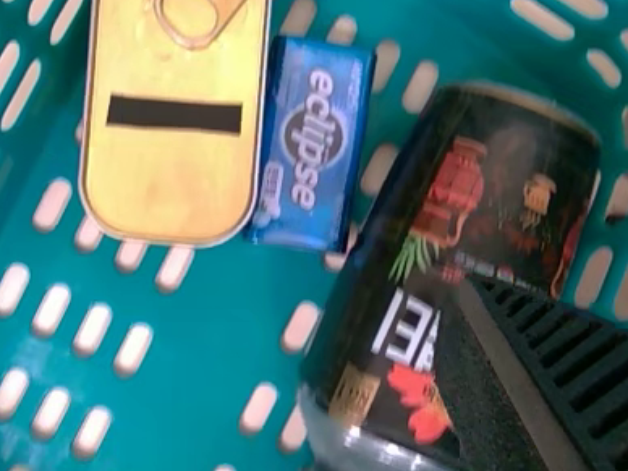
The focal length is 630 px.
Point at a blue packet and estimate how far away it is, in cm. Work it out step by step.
Pixel: (290, 195)
Edges: (295, 247), (326, 43)
Apparent size = √((326 − 295)² + (247 − 43)²) = 206 px
Real size ≈ 7.5 cm
Distance = focal length × real size / apparent size = 630 × 7.5 / 206 = 22.9 cm
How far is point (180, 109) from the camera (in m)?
0.203
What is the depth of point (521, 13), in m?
0.231
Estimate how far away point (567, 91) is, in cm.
24.9
